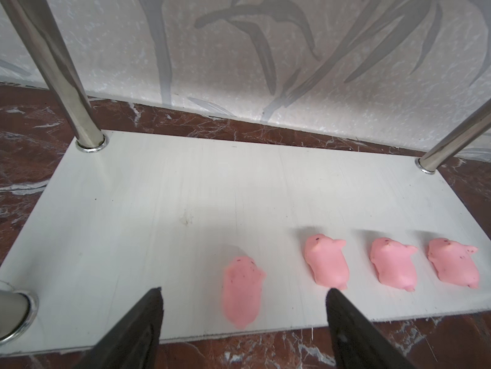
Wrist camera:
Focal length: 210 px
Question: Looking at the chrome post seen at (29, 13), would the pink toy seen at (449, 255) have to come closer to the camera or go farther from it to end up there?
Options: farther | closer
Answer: closer

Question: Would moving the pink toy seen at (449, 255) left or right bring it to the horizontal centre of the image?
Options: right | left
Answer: left

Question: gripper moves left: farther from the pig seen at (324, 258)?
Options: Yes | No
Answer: Yes

